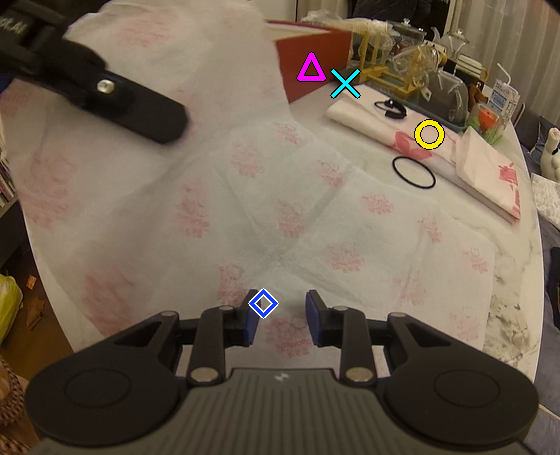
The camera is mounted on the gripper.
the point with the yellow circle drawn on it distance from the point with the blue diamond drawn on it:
32.5 cm
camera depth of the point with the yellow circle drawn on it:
30.5 cm
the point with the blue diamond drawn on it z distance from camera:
15.3 cm
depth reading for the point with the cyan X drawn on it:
38.7 cm
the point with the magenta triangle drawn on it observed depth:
33.1 cm
